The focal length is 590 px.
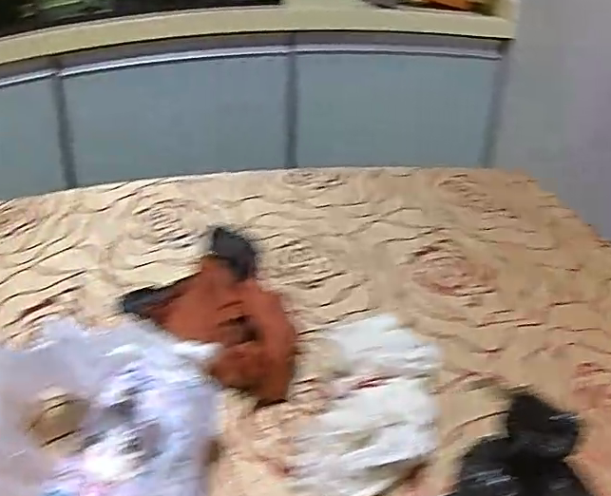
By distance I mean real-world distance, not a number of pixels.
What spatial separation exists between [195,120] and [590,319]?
2.312ft

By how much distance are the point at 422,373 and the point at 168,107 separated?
0.742m

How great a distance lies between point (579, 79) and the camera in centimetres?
80.5

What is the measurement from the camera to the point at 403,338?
0.834 feet

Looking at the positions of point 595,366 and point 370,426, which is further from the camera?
point 595,366

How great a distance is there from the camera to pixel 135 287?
0.359 metres

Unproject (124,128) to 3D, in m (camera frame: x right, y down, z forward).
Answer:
(-0.278, -0.193, 0.872)

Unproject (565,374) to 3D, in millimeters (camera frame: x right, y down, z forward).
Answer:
(142, 65, 293)

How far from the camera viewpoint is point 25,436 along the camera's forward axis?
19.0 centimetres

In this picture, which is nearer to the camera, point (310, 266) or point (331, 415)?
point (331, 415)

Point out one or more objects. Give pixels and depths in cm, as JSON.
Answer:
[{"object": "white plastic bag", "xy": [12, 422], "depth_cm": 18.4}, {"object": "brown wrapper", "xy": [241, 327], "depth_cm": 26.2}, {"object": "kitchen counter", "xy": [154, 26], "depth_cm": 81.5}, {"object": "black crumpled bag", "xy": [496, 486], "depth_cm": 18.9}]

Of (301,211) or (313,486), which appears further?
(301,211)

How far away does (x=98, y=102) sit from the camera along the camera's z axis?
841 millimetres

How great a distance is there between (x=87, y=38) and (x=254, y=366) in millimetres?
718

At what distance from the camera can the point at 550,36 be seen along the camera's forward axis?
2.796 ft

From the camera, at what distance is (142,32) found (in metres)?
0.814

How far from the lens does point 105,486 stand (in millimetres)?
186

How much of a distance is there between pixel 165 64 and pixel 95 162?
0.611 feet
